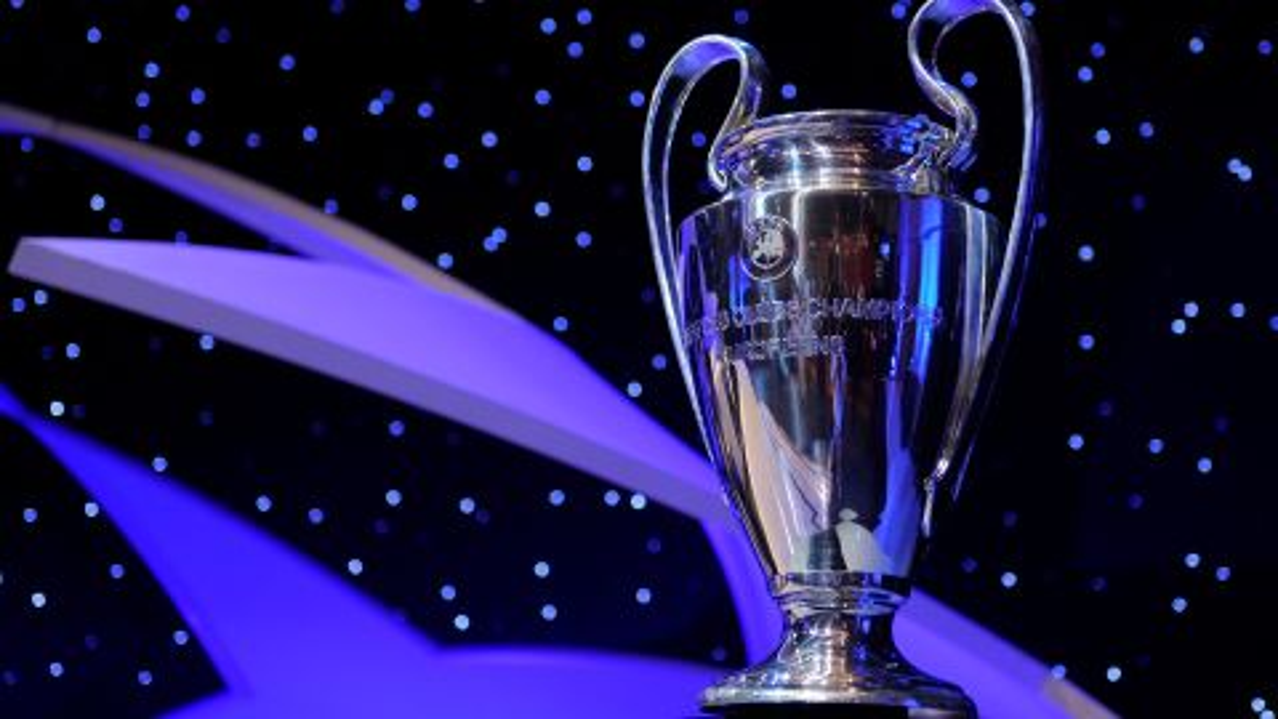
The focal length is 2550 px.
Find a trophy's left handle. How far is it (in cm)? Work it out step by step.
Location: (661, 163)
Opposite edges: (704, 435), (709, 35)
Size in pixels = √((709 − 704)² + (435 − 35)²) = 400 px
True size ≈ 41.3 cm
Depth = focal length × true size / size in pixels = 2550 × 41.3 / 400 = 263.3 cm
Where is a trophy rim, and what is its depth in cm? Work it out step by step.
Location: (842, 147)
Opposite edges: (717, 142), (951, 147)
Size in pixels = √((951 − 717)² + (147 − 142)²) = 234 px
True size ≈ 22.8 cm
Depth = focal length × true size / size in pixels = 2550 × 22.8 / 234 = 248.5 cm
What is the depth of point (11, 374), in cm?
329.1
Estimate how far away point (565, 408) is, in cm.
316.6
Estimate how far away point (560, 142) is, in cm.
320.5
